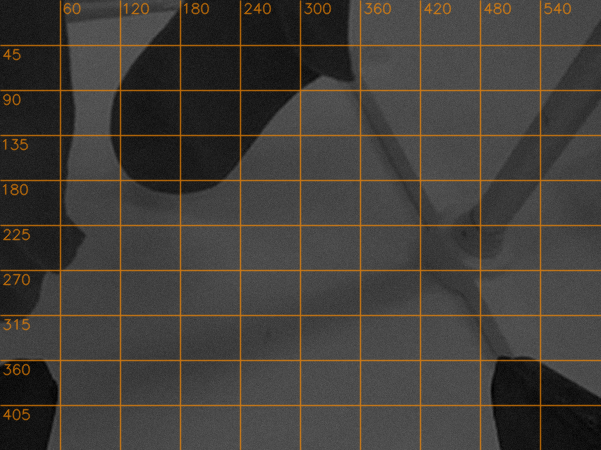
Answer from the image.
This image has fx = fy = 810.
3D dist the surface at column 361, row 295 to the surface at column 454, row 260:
0.065 metres.
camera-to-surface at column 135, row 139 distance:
0.480 metres.
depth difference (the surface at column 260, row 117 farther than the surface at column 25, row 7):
0.220 metres.
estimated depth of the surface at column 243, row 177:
0.549 metres.
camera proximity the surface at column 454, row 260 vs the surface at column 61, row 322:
The surface at column 61, row 322.
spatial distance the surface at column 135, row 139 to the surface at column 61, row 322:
0.114 metres.
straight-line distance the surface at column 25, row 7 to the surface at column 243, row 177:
0.334 metres.
